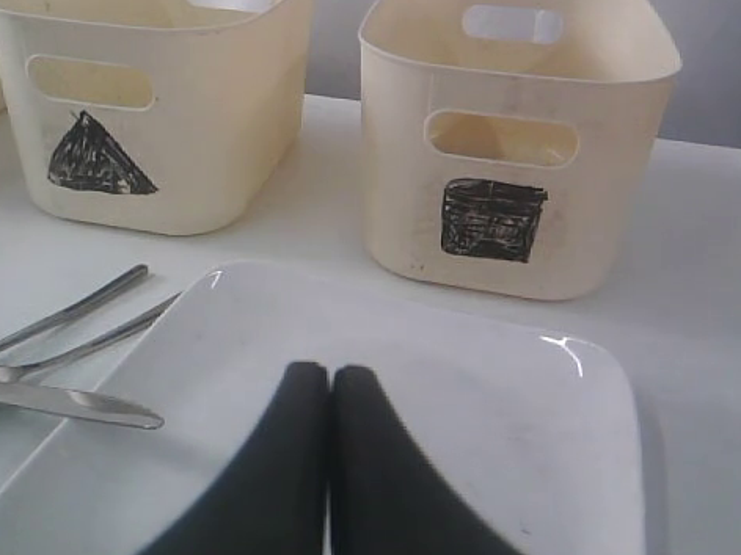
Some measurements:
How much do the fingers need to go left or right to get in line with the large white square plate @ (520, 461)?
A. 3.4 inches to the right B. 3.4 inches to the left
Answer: A
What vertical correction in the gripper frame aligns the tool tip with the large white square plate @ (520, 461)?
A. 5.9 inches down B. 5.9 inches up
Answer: A
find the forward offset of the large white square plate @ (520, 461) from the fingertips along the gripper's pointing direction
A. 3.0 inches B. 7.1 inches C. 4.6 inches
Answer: B
